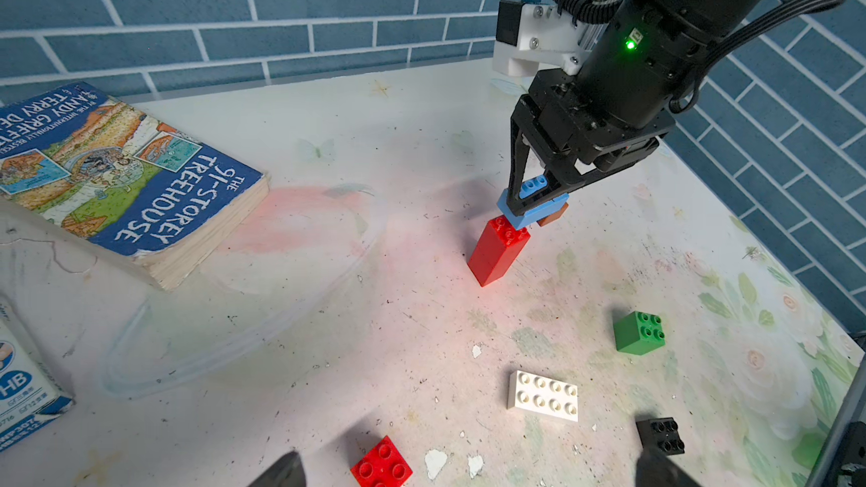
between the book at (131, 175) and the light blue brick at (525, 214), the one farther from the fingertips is the book.
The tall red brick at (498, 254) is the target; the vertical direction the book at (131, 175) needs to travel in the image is down.
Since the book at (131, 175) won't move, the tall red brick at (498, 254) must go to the left in the image to meet it.
